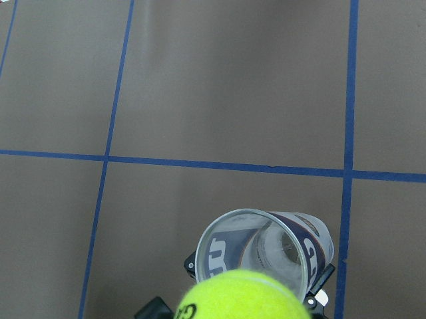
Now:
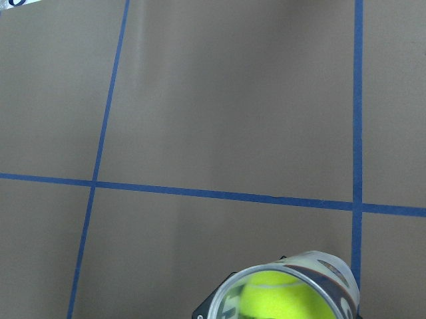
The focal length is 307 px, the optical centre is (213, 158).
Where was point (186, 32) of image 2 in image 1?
[190, 12]
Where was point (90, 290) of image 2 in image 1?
[104, 254]
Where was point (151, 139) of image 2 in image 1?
[158, 115]
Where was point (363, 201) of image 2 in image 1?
[354, 168]
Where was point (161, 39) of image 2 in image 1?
[167, 20]
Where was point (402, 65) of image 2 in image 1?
[394, 38]
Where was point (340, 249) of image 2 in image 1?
[330, 212]
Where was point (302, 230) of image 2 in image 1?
[296, 196]
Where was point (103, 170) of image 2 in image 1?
[114, 146]
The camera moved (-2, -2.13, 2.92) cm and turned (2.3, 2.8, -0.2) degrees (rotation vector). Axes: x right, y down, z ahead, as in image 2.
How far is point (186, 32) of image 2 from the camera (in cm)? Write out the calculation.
Match in image 1: (190, 12)
Lens distortion: small
Corrected for the turn = (190, 12) rotated by (-2.3, -2.8, 0.2) degrees = (176, 26)
Shift in x = 176 − 186 = -10 px
Pixels from centre = 176 − 213 = -37 px
Depth = (focal length × move right − pixels from centre × move ahead) ÷ shift = (307 × (-2) − (-37) × 2.92) ÷ (-10) = (-614 − (-108.04)) ÷ (-10) = -505.96 ÷ (-10) = 50.6 cm
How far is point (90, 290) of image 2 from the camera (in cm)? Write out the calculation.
Match in image 1: (104, 254)
Lens distortion: small
Corrected for the turn = (104, 254) rotated by (-2.3, -2.8, 0.2) degrees = (85, 269)
Shift in y = 269 − 290 = -21 px
Pixels from centre = 269 − 158 = 111 px
Depth = (focal length × move down − pixels from centre × move ahead) ÷ shift = (307 × (-2.13) − 111 × 2.92) ÷ (-21) = (-653.91 − 324.12) ÷ (-21) = -978.03 ÷ (-21) = 46.6 cm
